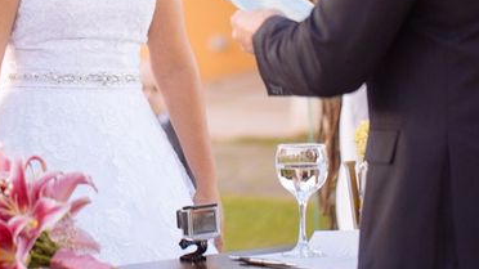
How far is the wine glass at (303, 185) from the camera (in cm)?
341.2
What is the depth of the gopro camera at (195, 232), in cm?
323.8
